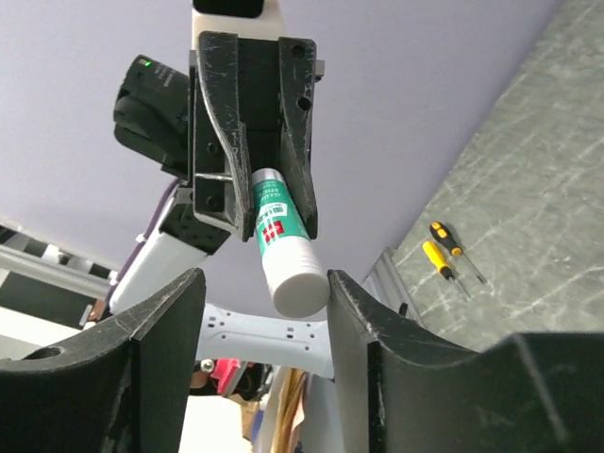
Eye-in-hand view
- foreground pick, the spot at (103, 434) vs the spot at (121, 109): spot at (103, 434)
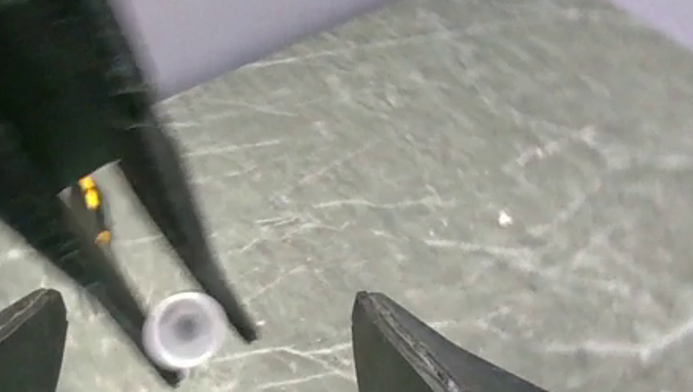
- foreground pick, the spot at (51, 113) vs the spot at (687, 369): spot at (51, 113)
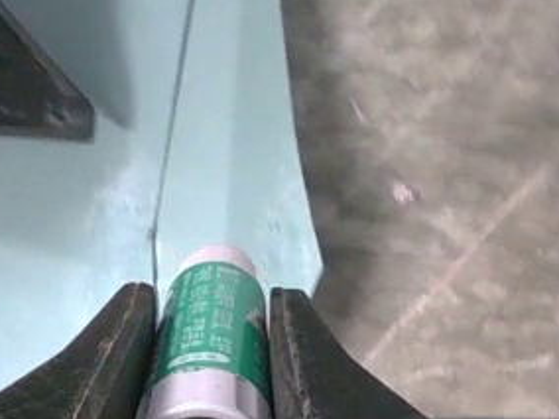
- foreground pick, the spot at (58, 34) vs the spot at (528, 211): spot at (528, 211)
